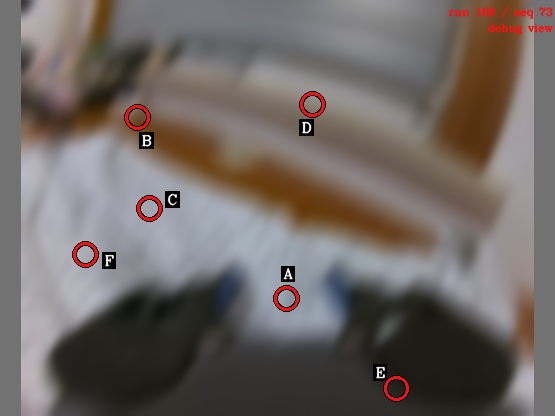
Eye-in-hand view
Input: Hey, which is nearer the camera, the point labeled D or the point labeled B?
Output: point labeled D
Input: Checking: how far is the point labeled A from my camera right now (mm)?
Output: 121
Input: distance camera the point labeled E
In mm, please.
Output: 39
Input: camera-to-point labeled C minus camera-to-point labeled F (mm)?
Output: 59
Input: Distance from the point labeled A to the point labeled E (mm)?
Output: 85
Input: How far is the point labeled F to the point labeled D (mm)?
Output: 286
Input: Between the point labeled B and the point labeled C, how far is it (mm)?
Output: 402
